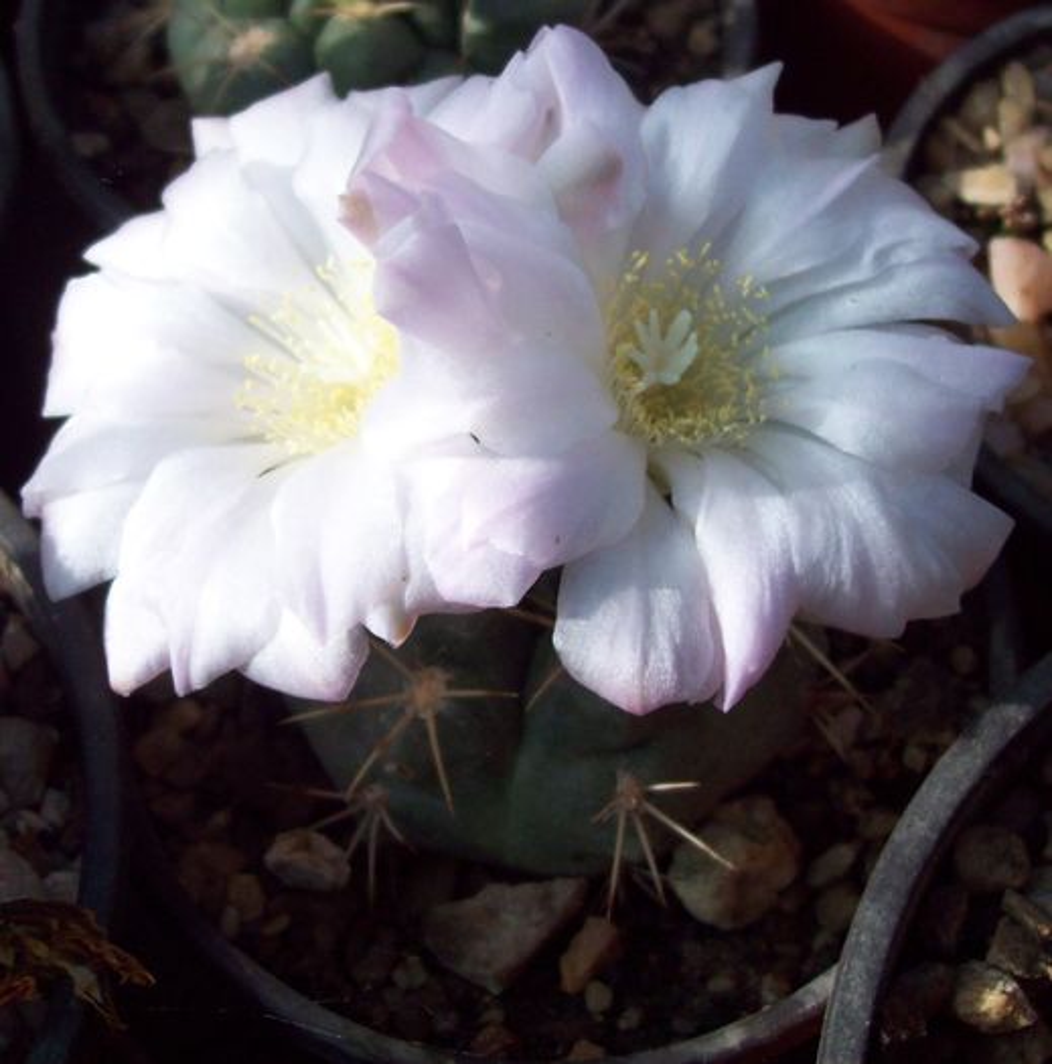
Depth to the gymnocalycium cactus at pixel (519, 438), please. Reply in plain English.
It's 259 mm away.

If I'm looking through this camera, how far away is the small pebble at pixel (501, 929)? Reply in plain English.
Estimated at 335 mm.

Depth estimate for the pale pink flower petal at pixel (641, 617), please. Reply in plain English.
The pale pink flower petal at pixel (641, 617) sits about 266 mm away.

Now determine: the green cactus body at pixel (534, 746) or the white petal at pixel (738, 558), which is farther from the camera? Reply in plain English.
The green cactus body is further.

